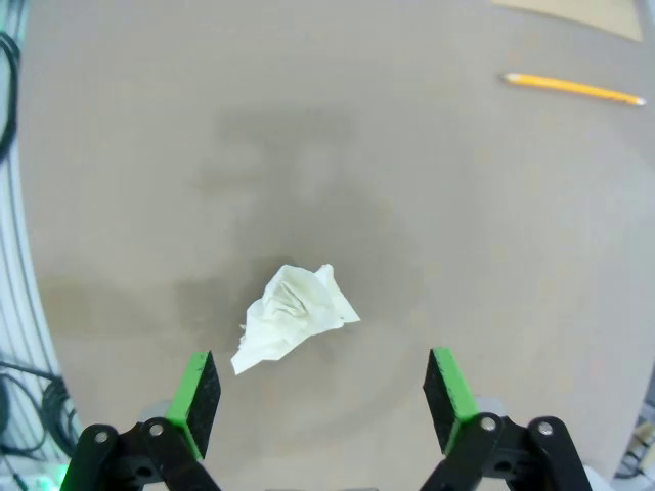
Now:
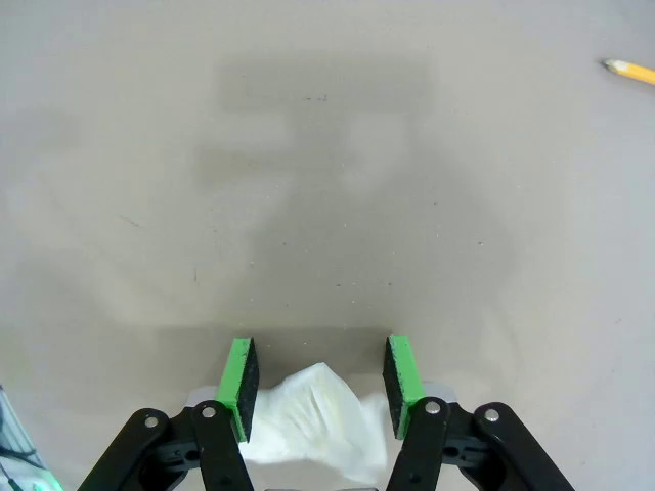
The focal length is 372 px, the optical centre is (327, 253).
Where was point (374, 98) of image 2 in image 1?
[350, 108]
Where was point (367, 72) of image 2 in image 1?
[346, 92]
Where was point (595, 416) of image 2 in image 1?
[538, 343]
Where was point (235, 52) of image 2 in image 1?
[266, 80]
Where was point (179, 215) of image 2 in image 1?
[228, 180]
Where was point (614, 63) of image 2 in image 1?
[509, 76]
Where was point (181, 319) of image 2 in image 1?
[225, 253]
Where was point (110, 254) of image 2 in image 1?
[175, 208]
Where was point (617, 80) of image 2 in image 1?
[512, 87]
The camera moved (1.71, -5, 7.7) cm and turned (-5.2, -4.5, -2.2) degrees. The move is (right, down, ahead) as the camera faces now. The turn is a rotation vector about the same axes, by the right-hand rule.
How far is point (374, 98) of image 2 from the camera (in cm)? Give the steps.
Same point in image 1: (350, 108)
Lens distortion: too large to triangulate
Estimated depth ≈ 12.6 cm
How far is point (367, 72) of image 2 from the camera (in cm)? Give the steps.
Same point in image 1: (346, 92)
Lens distortion: too large to triangulate
Estimated depth ≈ 12.3 cm
